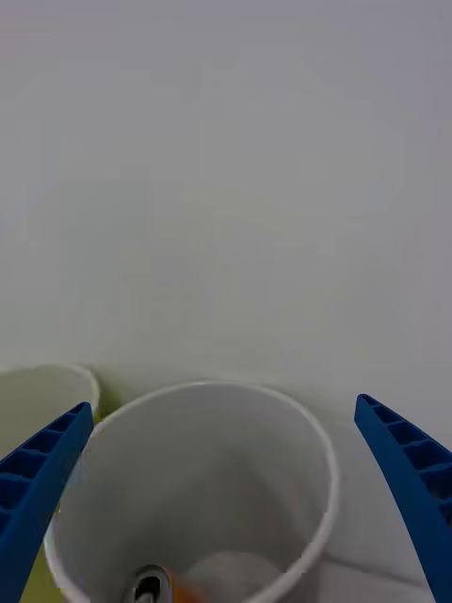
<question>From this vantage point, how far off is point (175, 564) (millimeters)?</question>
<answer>359 millimeters</answer>
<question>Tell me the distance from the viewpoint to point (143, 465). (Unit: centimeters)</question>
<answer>34.5 centimeters</answer>
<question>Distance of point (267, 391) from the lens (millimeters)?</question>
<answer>336 millimeters</answer>
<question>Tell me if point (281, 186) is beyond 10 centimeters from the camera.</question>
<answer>yes</answer>
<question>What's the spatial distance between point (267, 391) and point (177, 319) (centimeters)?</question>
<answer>10.7 centimeters</answer>
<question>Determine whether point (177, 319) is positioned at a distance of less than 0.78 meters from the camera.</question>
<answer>yes</answer>
